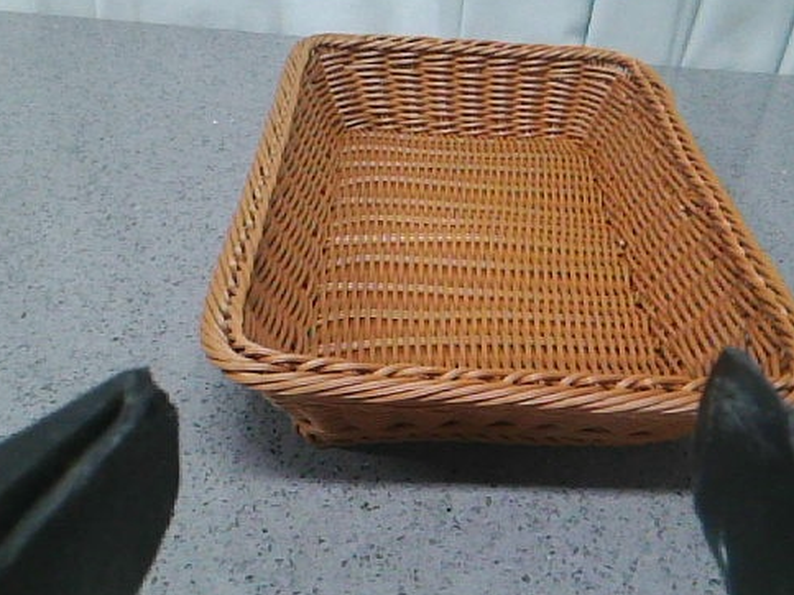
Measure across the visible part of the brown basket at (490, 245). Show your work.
Real span ≈ 24.1 cm
Opposite edges: (227, 239), (752, 239)
Span in pixels = 752 − 227 = 525 px
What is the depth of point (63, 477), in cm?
7.7
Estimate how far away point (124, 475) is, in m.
0.085
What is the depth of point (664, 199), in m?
0.448
